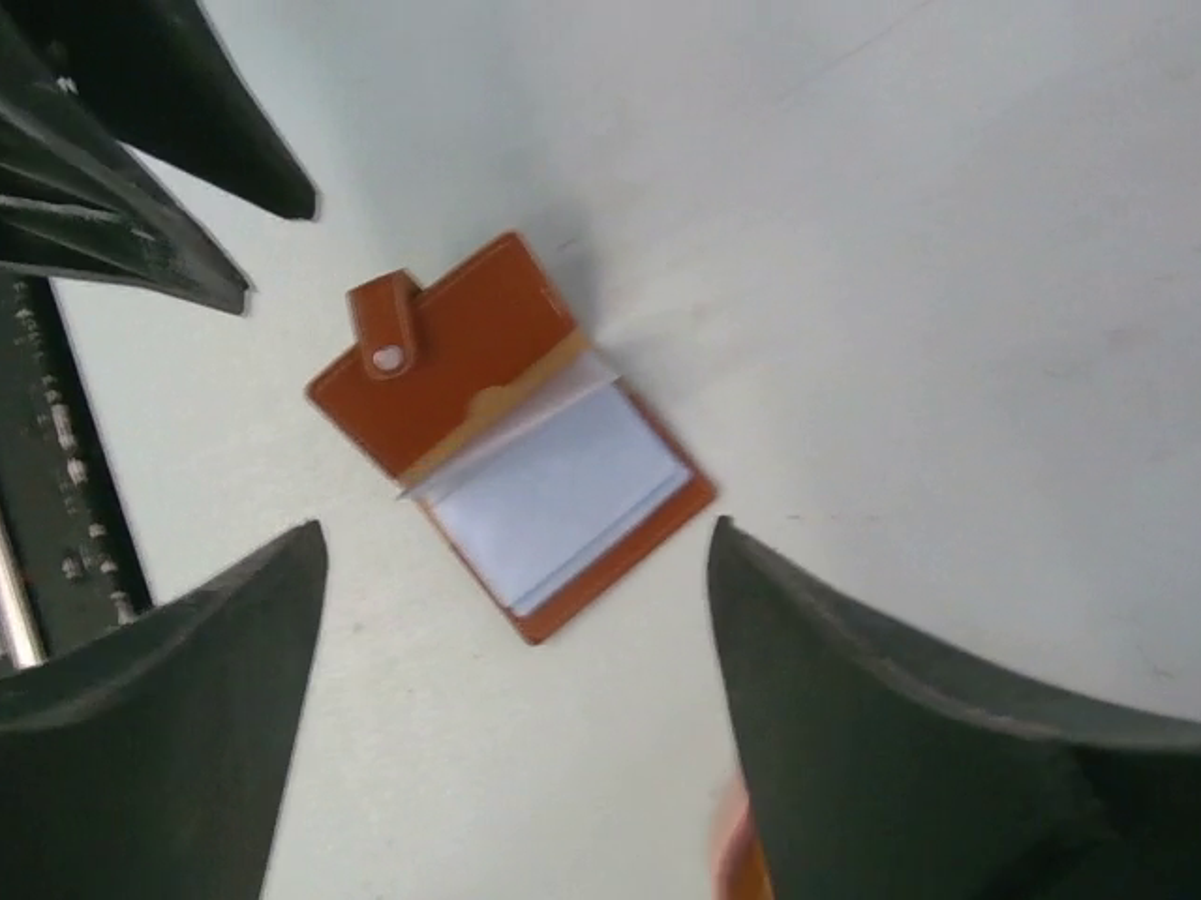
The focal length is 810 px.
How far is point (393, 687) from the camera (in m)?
0.355
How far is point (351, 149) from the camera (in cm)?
37.4
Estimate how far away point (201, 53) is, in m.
0.213
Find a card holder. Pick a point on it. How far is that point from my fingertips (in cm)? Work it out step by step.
Where the fingertips would meet: pixel (513, 542), depth ≈ 14.9 cm
Card holder: pixel (473, 394), depth ≈ 32.8 cm
Ahead = object depth - fingertip depth = 32.8 - 14.9 = 17.9 cm
Right of the fingertips ≈ -1.8 cm
Down from the fingertips ≈ -3.9 cm
Straight-line distance = sqrt(ahead^2 + right^2 + down^2) = sqrt(17.9^2 + (-1.8)^2 + (-3.9)^2) = 18.4 cm
